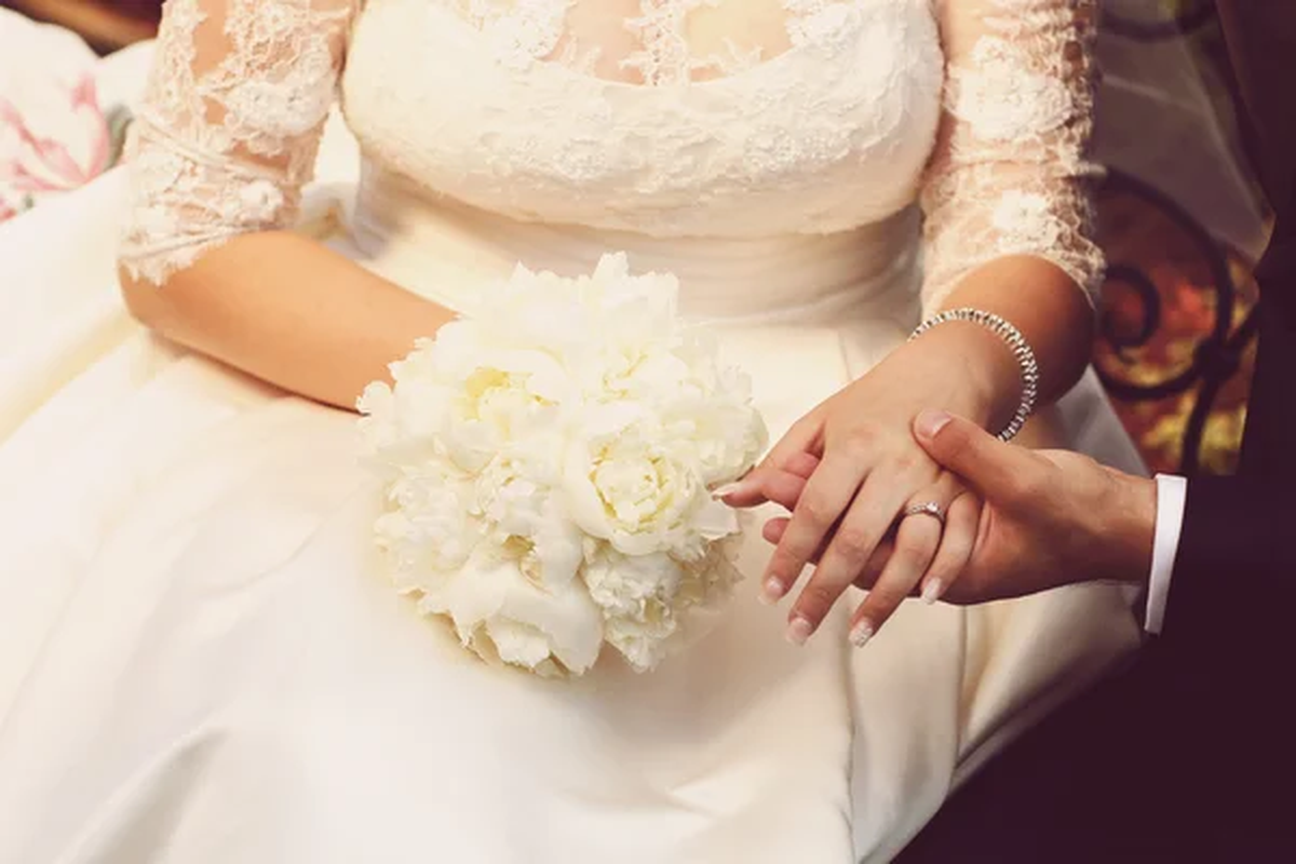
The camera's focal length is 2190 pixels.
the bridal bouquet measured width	7.5 inches
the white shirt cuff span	3.0 inches
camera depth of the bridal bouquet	38.1 inches
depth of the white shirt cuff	41.7 inches
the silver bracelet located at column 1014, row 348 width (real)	2.4 inches
